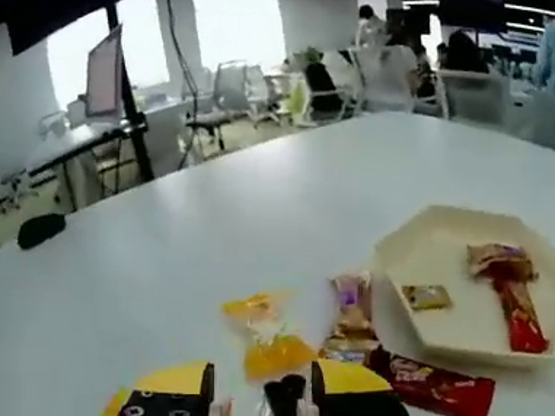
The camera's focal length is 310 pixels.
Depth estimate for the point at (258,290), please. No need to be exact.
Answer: 0.3 meters
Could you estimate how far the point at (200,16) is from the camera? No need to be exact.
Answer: 4.2 meters
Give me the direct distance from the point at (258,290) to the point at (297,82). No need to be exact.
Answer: 3.9 meters
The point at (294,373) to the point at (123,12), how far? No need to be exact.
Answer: 5.1 meters
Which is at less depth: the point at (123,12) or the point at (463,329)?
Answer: the point at (463,329)
